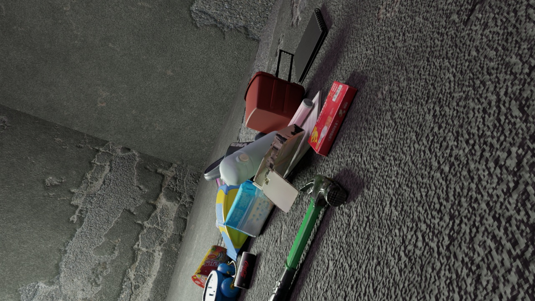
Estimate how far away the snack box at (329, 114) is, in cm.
72.2
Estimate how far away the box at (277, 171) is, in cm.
79.0
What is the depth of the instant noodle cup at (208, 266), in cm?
115.8
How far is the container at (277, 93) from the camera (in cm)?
100.7
